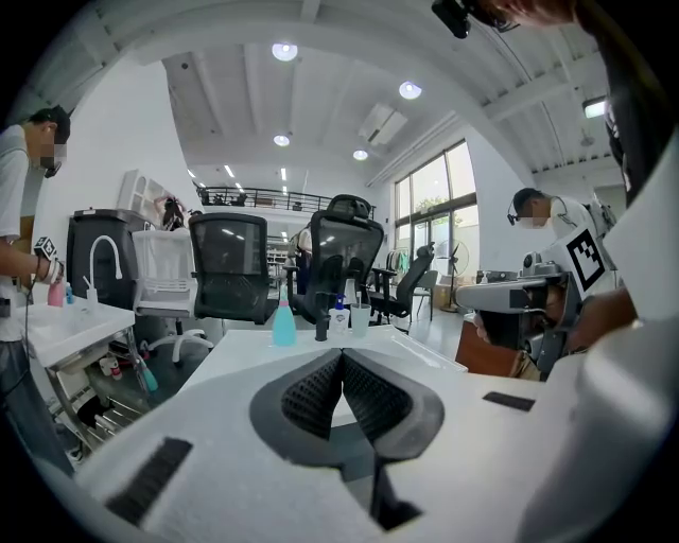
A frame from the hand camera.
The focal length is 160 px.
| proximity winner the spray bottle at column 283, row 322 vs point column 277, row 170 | The spray bottle at column 283, row 322. |
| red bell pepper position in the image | Not in frame. |
